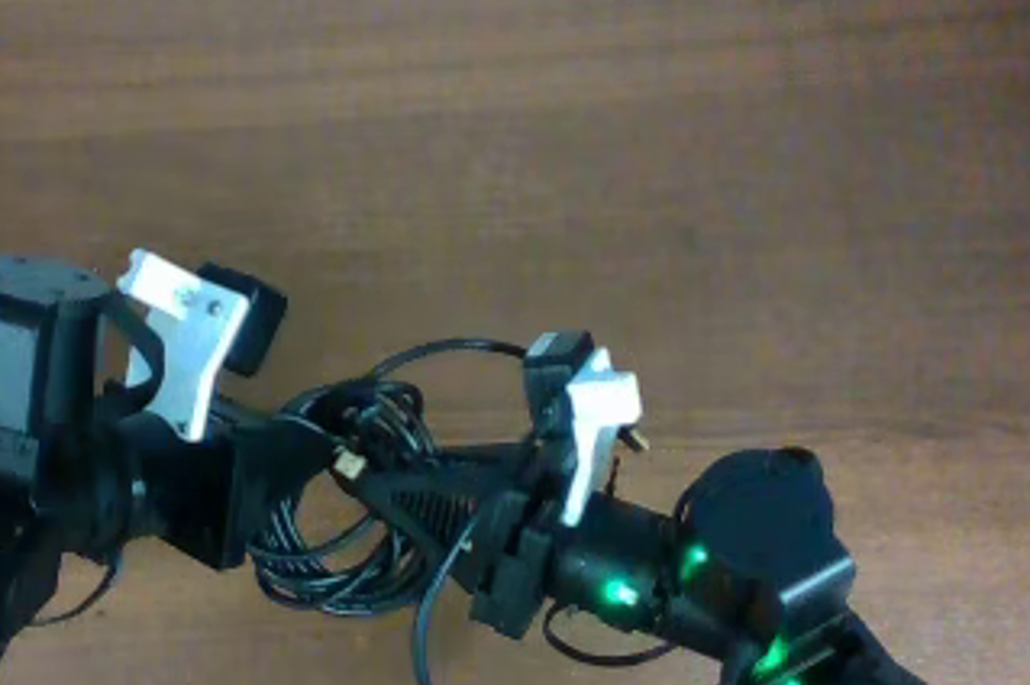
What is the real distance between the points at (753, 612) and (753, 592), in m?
0.01
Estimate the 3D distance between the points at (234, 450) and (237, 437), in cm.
0.6
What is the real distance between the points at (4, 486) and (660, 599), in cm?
30.2
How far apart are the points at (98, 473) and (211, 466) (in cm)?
5.5
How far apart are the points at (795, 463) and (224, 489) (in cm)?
24.3
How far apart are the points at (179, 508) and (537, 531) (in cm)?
16.0
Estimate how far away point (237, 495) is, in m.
0.65
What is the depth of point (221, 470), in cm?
65.3
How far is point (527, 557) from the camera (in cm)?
65.8
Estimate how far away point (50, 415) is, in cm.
58.9
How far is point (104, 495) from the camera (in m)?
0.63
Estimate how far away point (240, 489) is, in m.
0.65
